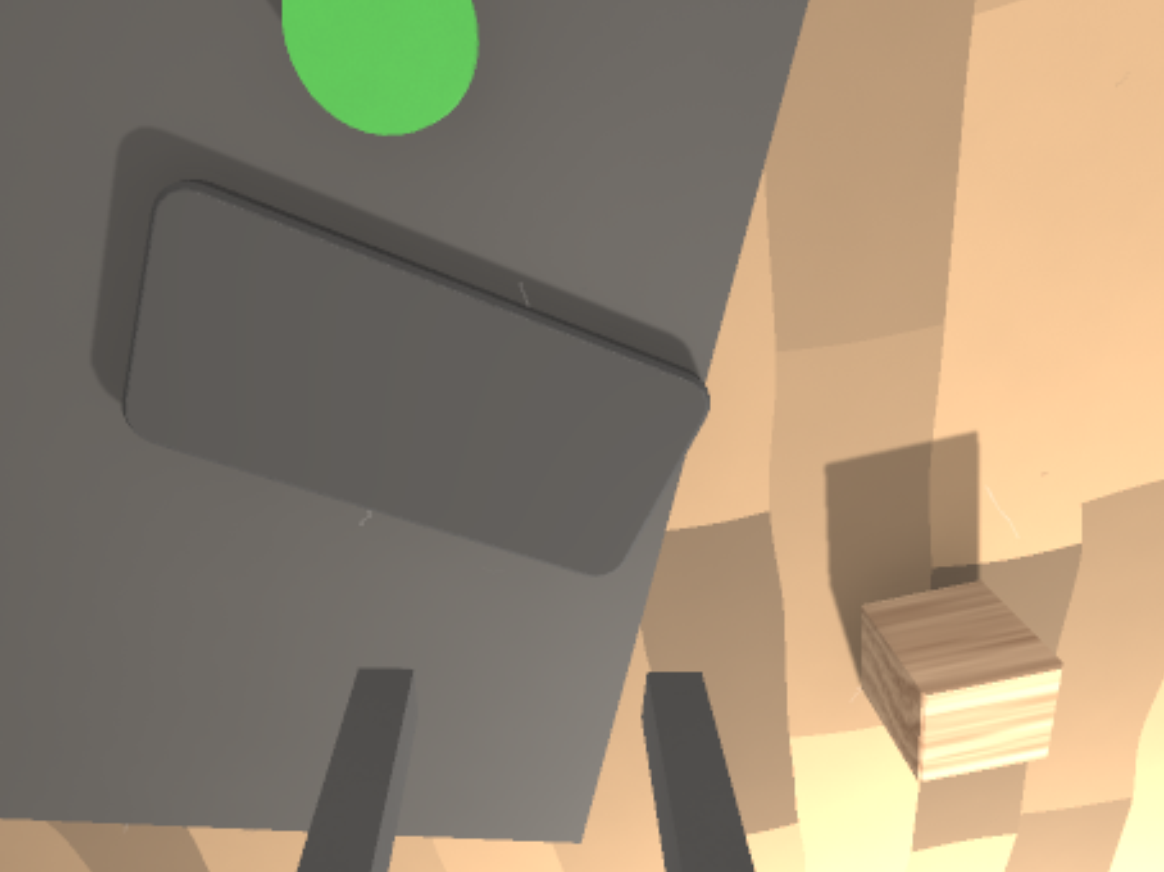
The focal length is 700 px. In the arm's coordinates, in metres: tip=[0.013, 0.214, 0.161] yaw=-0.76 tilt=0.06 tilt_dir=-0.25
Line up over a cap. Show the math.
Cap: pixel (380, 42)
Where the gripper would land: (516, 397)
Offset right in the image ≈ -0.030 m
Offset up in the image ≈ 0.086 m
Image right, in the arm's axes = (cos(yaw), sin(yaw)) = (cos(-0.76), sin(-0.76)) = (0.725, -0.689)
Image up, in the arm's axes = (-sin(yaw), cos(yaw)) = (0.689, 0.725)
Move = offset right × image right + offset up × image up = -0.030 × (0.725, -0.689) + 0.086 × (0.689, 0.725) = (0.038, 0.083) m
Goal = tip + move = (0.013, 0.214) + (0.038, 0.083) = (0.051, 0.297) m
Length of the move = √(0.038² + 0.083²) = 0.091 m
Already lined up (within 0.02 m)? 0.091 ≥ 0.02, so no
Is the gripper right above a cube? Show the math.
Cube: pixel (957, 680)
Where the gripper would land: (516, 397)
Offset right in the image ≈ 0.137 m
Offset up in the image ≈ -0.081 m
Image right, in the arm's axes = (cos(yaw), sin(yaw)) = (cos(-0.76), sin(-0.76)) = (0.725, -0.689)
Image up, in the arm's axes = (-sin(yaw), cos(yaw)) = (0.689, 0.725)
Move = offset right × image right + offset up × image up = 0.137 × (0.725, -0.689) + (-0.081) × (0.689, 0.725) = (0.044, -0.153) m
Goal = tip + move = (0.013, 0.214) + (0.044, -0.153) = (0.057, 0.061) m
Length of the move = √(0.044² + (-0.153)²) = 0.159 m
Lined up (within 0.02 m)? 0.159 ≥ 0.02, so no
